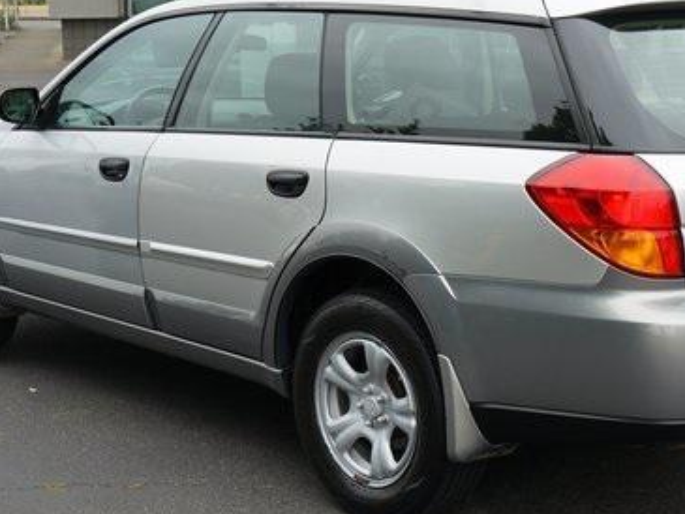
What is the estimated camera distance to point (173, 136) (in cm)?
501

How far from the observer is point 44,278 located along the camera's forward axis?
5.67 m

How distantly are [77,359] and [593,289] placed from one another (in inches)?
132

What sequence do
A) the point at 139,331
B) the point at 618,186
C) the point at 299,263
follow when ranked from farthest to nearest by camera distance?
the point at 139,331 > the point at 299,263 > the point at 618,186

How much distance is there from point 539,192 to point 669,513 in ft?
4.24

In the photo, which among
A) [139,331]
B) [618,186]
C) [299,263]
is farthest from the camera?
[139,331]

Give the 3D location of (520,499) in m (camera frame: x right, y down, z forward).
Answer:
(0.59, 0.81, 4.54)

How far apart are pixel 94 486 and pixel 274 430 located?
0.84 meters

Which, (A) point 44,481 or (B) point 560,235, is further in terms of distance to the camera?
(A) point 44,481

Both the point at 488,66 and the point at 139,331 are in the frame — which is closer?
the point at 488,66

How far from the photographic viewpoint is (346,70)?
178 inches

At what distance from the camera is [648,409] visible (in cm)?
363

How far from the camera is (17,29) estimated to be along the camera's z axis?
147 ft

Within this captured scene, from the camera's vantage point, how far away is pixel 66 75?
5.72 m

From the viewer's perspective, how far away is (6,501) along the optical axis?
4.61m

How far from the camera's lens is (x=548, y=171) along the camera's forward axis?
3.77 m

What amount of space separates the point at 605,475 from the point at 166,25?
238 cm

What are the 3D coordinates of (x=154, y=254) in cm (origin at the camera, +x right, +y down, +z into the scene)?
(-68, -1, 502)

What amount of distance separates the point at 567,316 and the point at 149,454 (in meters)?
1.97

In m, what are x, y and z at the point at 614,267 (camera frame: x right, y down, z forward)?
(0.73, 0.03, 3.64)

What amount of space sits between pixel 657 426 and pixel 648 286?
15.0 inches

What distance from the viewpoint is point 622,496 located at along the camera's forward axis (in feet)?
14.9

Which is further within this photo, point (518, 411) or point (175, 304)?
point (175, 304)
